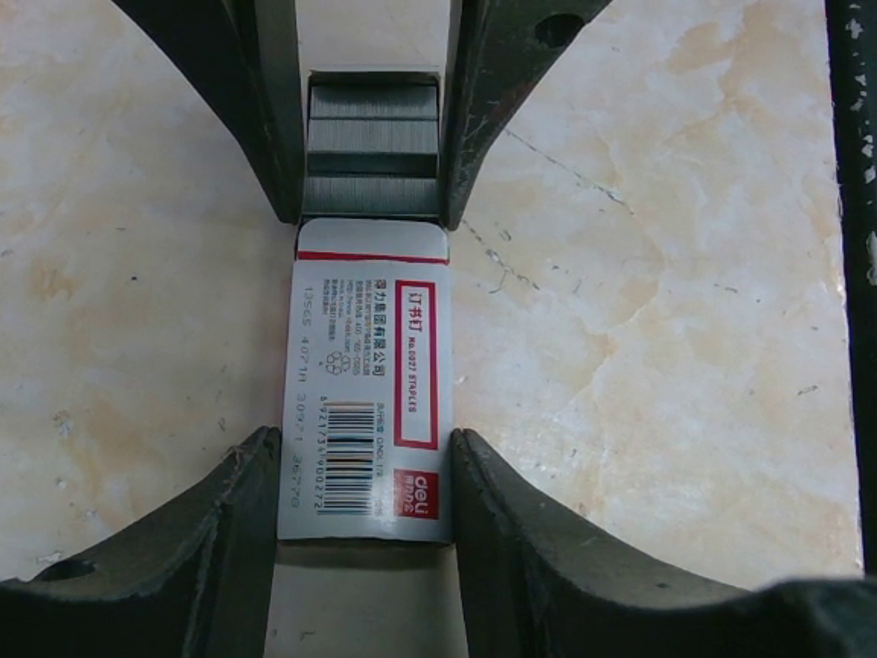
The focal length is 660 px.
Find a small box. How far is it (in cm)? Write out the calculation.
Position in the image: (370, 330)
Opposite edges: (286, 378), (450, 381)
Span in the image = √((450 - 286)² + (381 - 378)²) = 164 px
Physical span ≈ 3.7 cm
Depth = focal length · physical span / span in the image = 660 · 3.7 / 164 = 14.9 cm
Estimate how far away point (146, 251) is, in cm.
17.6
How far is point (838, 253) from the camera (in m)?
0.182
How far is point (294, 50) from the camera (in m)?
0.144
